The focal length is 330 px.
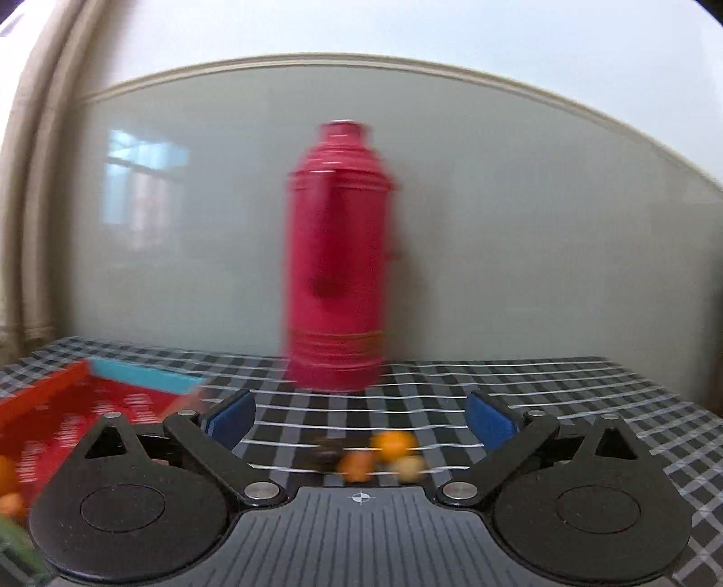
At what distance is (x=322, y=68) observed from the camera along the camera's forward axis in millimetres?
485

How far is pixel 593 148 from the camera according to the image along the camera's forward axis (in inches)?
20.82

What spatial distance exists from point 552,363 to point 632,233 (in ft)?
1.228

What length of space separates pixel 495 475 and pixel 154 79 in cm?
78.2

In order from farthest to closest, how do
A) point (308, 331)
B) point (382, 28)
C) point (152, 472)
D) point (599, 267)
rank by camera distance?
point (599, 267) → point (382, 28) → point (308, 331) → point (152, 472)

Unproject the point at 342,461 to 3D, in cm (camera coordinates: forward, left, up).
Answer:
(25.6, 1.5, -12.0)

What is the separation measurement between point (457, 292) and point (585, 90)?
0.596m

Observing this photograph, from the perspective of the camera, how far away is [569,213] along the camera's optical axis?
548mm

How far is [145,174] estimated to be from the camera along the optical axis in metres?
0.494

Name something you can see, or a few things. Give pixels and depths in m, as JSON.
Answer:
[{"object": "table", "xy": [565, 384], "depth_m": 0.456}, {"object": "red flask", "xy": [341, 261], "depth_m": 0.390}, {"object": "loose fruits", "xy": [393, 444], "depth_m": 0.270}]

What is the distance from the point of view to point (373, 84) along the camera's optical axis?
49.5cm

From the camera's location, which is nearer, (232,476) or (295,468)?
(232,476)

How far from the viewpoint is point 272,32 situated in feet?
1.544

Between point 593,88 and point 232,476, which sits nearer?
point 232,476

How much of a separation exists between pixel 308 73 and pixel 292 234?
335 millimetres

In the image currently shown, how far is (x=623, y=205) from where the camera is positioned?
1.810 feet

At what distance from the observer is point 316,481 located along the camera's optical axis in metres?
0.248

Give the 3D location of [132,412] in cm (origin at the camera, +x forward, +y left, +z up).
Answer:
(29.5, 24.7, -10.8)
